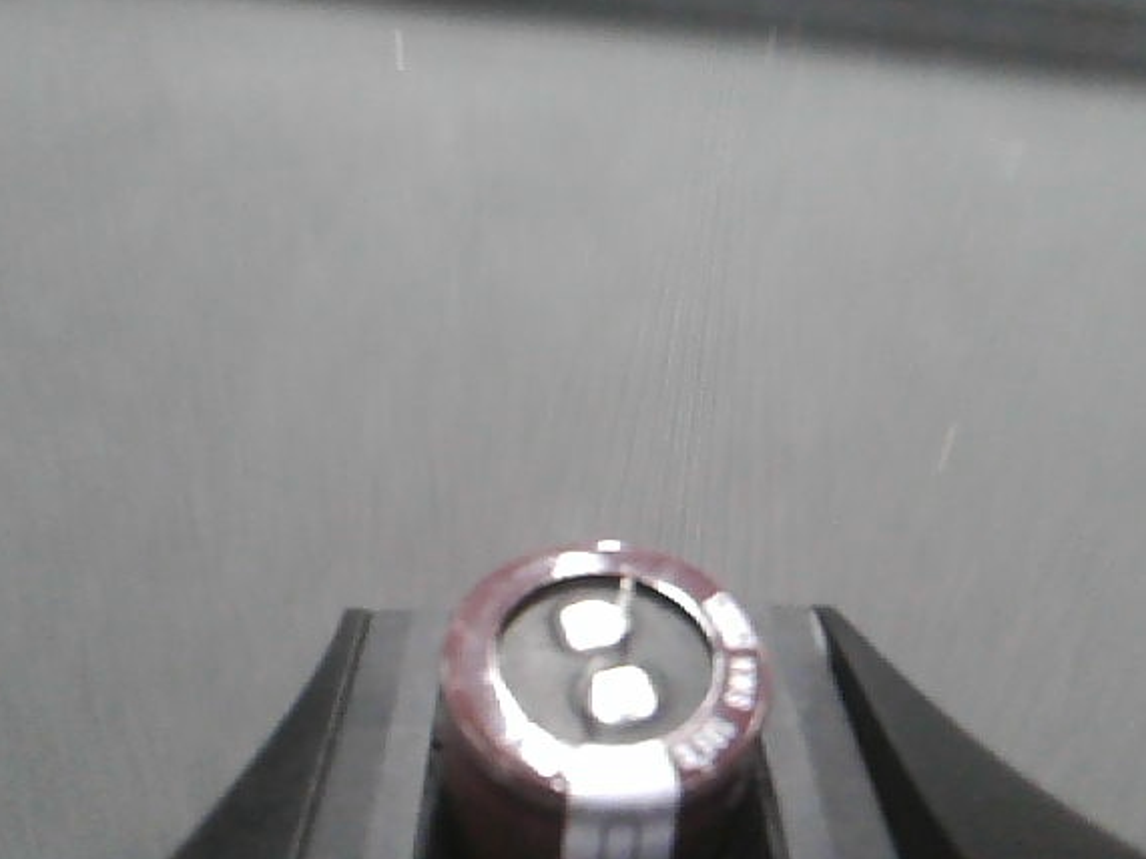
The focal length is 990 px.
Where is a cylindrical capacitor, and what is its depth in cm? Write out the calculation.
Position in the image: (603, 673)
Endpoints: (440, 732), (757, 732)
Size in the image = 757 - 440 = 317 px
True size ≈ 2.8 cm
Depth = focal length · true size / size in the image = 990 · 2.8 / 317 = 8.7 cm
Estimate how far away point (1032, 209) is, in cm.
39.1
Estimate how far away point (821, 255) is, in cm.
33.3
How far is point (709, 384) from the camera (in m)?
0.258
